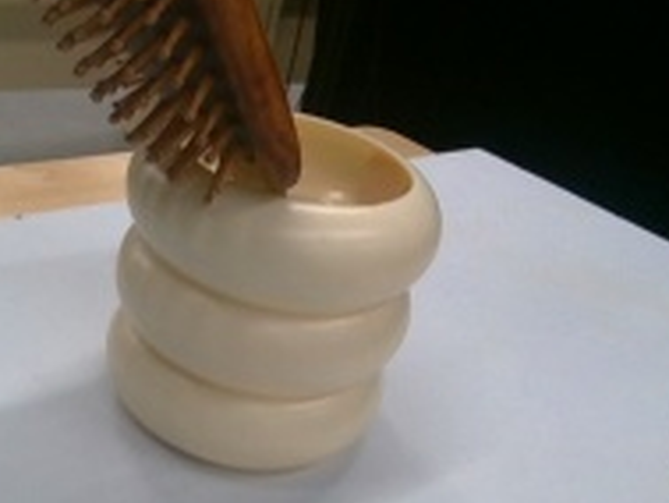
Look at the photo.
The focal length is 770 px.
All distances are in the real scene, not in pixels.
Compute the norm of the vector from pixel (426, 441) to pixel (61, 341).
14.8 cm.
Which is further into the scene, the cream ribbed holder @ (270, 302) or pixel (458, 61)?
Pixel (458, 61).
Compute the depth of the brown wooden hairbrush @ (178, 23) in camera coordinates.
17.5 cm.
How far off is pixel (210, 479) from whoever took this picture?
25.0 cm.
Judging from the image, how far is the brown wooden hairbrush @ (178, 23) from the cream ribbed holder @ (270, 302)?
8.4 cm.
Camera distance of pixel (54, 465)?
23.6 cm.
distance from camera to pixel (341, 387)?
24.8 cm.
Give me the depth of pixel (426, 441).
30.0 cm.
